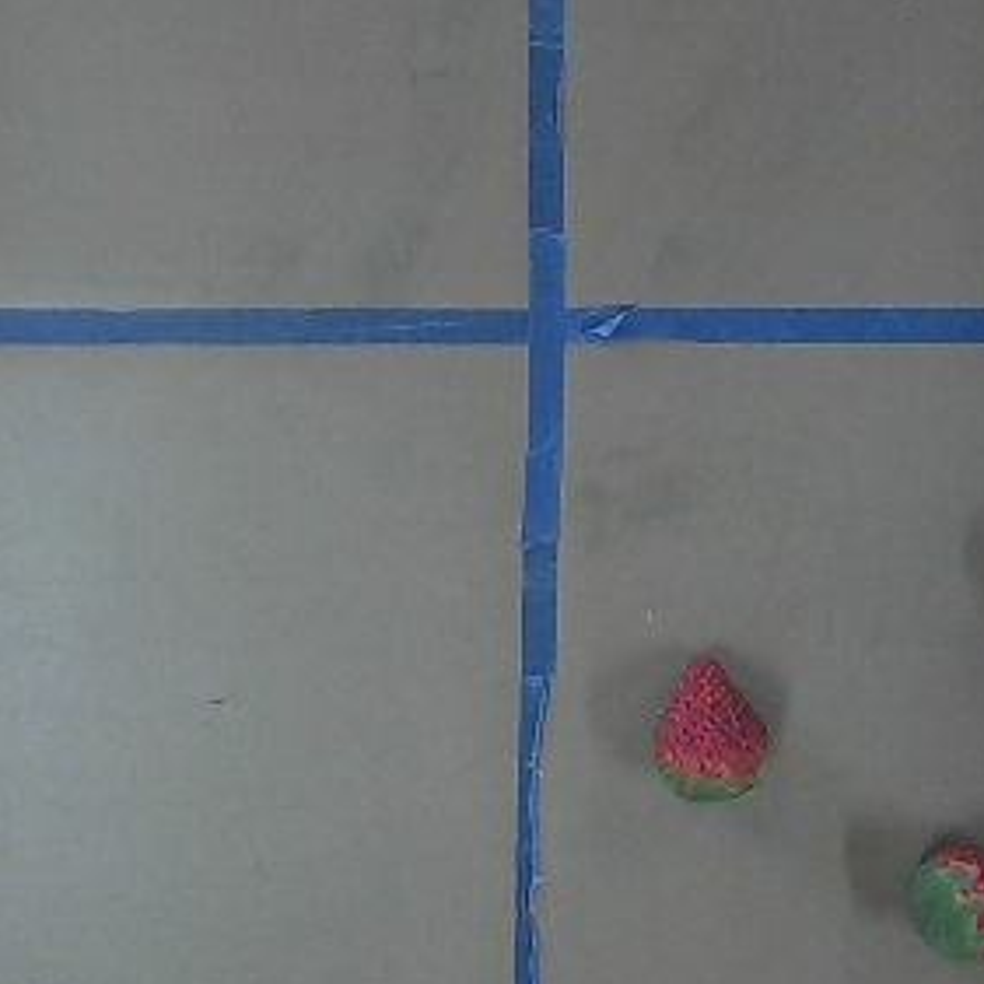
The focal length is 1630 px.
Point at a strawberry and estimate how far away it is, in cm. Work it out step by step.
Location: (712, 730)
Edges: (672, 694), (748, 789)
Span in the image = sqrt((748 - 672)**2 + (789 - 694)**2) = 122 px
Physical span ~ 3.3 cm
Depth = focal length * physical span / span in the image = 1630 * 3.3 / 122 = 44.1 cm
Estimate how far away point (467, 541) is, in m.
0.46
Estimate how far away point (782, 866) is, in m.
0.48
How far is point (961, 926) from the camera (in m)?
0.46
